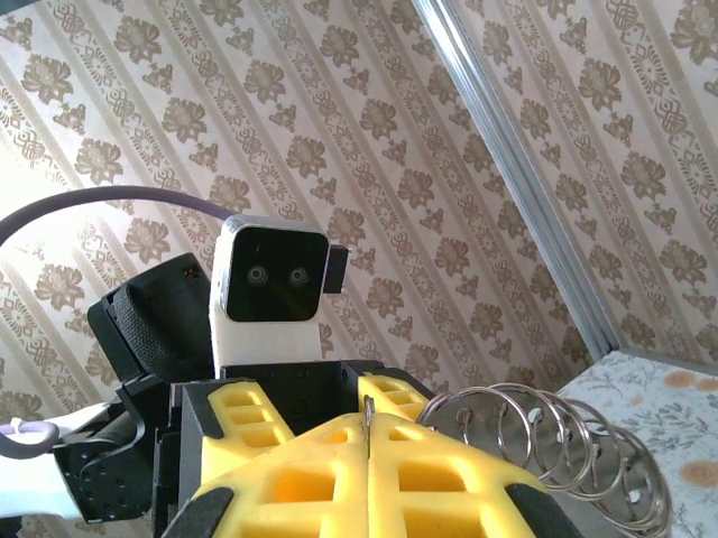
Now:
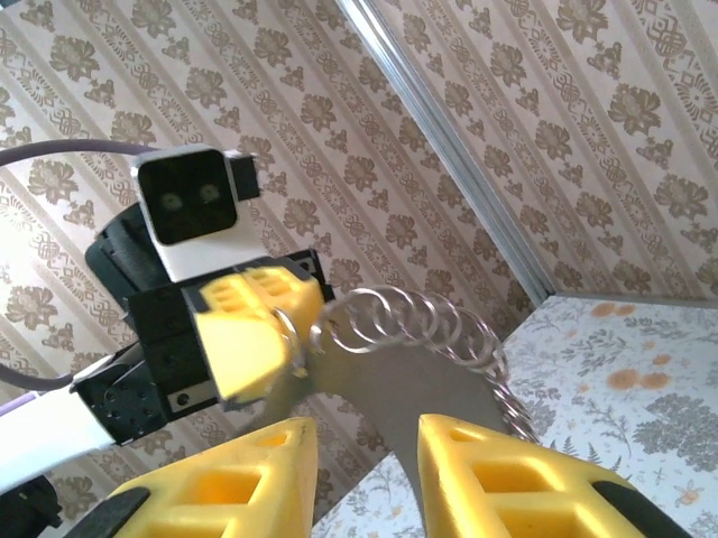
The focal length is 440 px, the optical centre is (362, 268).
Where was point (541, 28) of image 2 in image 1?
[649, 44]
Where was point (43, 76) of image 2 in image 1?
[105, 55]
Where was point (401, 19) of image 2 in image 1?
[481, 27]
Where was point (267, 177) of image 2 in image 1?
[316, 182]
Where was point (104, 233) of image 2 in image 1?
moved
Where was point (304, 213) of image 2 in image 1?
[350, 225]
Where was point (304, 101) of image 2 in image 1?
[366, 106]
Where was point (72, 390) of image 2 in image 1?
moved
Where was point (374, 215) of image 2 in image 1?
[425, 236]
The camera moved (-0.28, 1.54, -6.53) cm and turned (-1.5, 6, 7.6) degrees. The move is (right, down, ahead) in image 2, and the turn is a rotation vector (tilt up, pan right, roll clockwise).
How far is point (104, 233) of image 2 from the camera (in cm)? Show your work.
Match in image 1: it moved, so can't triangulate
Depth by eye ≈ 27.5 cm
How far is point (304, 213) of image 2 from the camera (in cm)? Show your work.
Match in image 1: (350, 225)
Lens distortion: small
With the camera's turn undone = (350, 225) rotated by (1.5, -6, -7.6) degrees = (297, 218)
Parallax in x = 297 - 304 = -7 px, too small to triangulate
Depth by eye ≈ 80.1 cm
